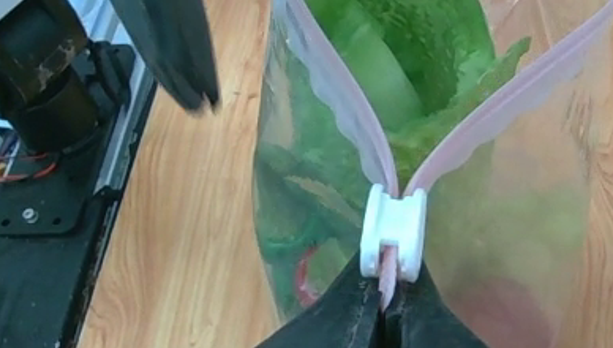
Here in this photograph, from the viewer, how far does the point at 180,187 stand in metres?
0.558

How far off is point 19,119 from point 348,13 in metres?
0.421

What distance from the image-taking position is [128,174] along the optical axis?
0.585 metres

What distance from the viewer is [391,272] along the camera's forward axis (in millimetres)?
117

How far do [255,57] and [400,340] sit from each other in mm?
557

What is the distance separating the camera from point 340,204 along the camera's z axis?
16.6 cm

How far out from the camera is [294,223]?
0.185m

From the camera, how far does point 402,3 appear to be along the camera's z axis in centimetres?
19.7

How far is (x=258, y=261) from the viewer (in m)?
0.504

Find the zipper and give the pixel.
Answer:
[451, 144]

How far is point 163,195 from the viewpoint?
55.7 cm

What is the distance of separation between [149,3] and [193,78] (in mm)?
11

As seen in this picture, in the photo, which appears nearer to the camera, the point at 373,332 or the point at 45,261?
the point at 373,332

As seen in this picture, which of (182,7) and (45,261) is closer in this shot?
(182,7)

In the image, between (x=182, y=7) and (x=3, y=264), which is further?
(x=3, y=264)

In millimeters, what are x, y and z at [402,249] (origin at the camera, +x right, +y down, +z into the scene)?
(17, 13, 117)

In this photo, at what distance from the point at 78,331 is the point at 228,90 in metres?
0.230

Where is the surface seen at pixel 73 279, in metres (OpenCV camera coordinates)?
(-0.166, 0.076, 0.524)
